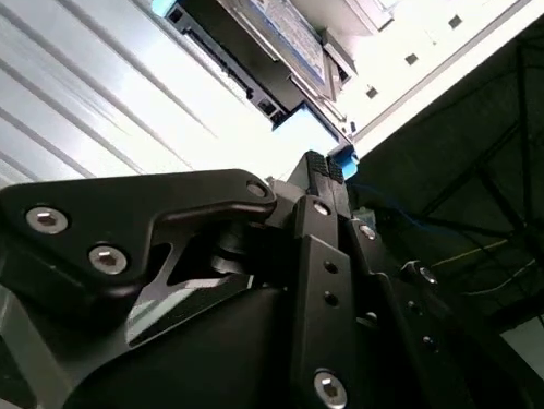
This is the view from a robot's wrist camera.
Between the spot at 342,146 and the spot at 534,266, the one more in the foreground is the spot at 342,146.
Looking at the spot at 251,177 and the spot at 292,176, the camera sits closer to the spot at 251,177.
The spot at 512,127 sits 121.0 centimeters from the camera.
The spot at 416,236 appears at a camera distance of 143.1 centimeters.
